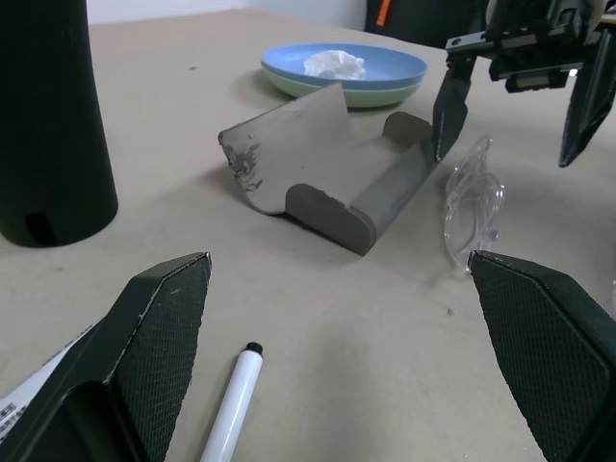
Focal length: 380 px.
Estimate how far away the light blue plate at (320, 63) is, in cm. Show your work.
Physical size: about 17.6 cm
Edges: (263, 58), (424, 73)
Size in pixels = sqrt((424 - 263)^2 + (73 - 58)^2) = 162 px
Distance = focal length * physical size / size in pixels = 380 * 17.6 / 162 = 41.3 cm
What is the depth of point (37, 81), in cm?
15.2
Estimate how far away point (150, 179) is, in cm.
25.3
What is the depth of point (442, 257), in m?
0.213
